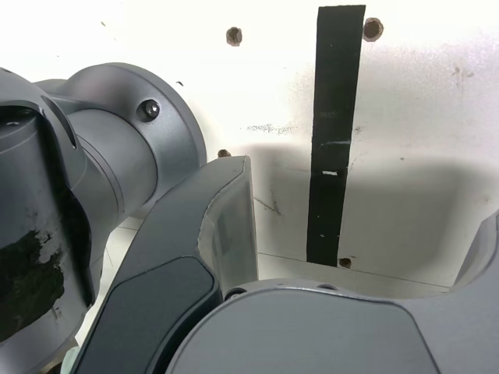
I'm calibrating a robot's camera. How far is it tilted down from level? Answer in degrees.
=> 56
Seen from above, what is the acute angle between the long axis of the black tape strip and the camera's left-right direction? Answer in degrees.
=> 87
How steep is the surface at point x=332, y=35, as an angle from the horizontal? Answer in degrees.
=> 0
